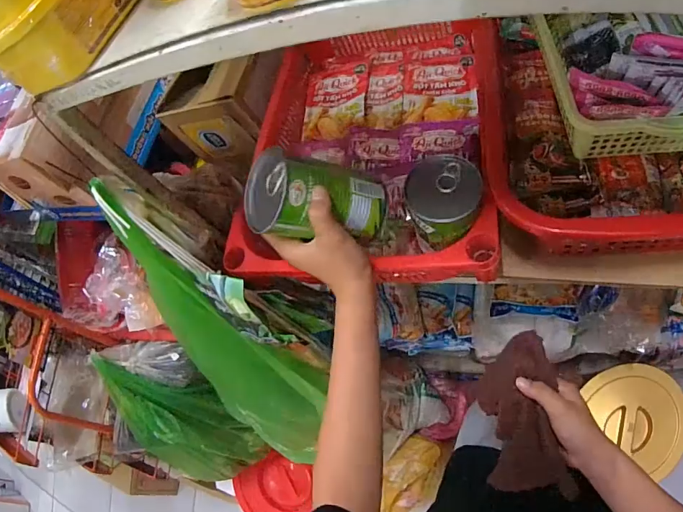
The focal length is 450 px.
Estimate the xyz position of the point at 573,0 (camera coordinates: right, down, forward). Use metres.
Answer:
(0.101, -0.112, 0.153)

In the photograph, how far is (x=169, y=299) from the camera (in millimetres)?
503

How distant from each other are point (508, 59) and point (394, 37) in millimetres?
237

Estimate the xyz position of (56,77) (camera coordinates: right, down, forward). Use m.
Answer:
(-0.206, -0.117, 0.249)

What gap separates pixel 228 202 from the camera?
529 mm

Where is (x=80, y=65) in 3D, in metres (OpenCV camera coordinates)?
(-0.194, -0.130, 0.262)

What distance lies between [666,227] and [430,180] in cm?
24.9

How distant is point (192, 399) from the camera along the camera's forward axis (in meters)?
0.73

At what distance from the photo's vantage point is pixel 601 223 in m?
0.38

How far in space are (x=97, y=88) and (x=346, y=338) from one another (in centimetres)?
29.1

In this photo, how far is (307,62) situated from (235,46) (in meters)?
0.51

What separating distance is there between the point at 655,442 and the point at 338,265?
922 mm

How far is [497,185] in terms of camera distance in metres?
0.40

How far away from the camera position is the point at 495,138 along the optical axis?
425 millimetres

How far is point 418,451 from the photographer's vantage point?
107.0 centimetres

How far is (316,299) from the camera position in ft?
1.64

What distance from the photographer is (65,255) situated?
3.021ft
